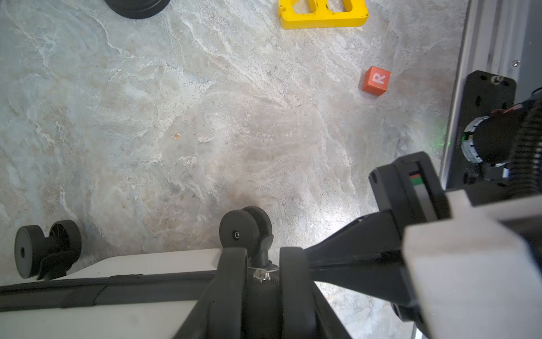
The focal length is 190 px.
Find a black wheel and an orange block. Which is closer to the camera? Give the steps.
Black wheel: pixel (65, 230), depth ≈ 24.2 cm
Orange block: pixel (377, 75), depth ≈ 28.0 cm
Compare the depths: 24.2 < 28.0
Answer: black wheel
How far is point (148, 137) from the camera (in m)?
0.273
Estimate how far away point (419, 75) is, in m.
0.298
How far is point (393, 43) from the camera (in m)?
0.299
